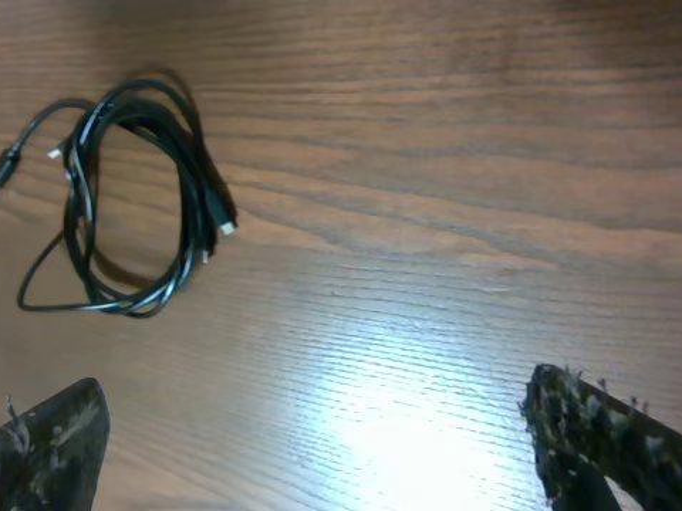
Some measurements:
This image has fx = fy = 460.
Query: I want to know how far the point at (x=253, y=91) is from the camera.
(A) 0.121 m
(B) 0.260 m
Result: B
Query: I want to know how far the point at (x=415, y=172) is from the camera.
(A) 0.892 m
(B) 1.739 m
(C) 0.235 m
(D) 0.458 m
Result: C
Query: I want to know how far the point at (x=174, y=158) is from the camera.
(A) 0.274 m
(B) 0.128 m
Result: A
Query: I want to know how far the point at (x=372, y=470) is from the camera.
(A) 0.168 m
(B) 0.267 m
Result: B
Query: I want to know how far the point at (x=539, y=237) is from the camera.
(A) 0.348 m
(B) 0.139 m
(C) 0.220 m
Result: C
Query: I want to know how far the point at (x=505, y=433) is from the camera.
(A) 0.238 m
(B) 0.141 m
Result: A
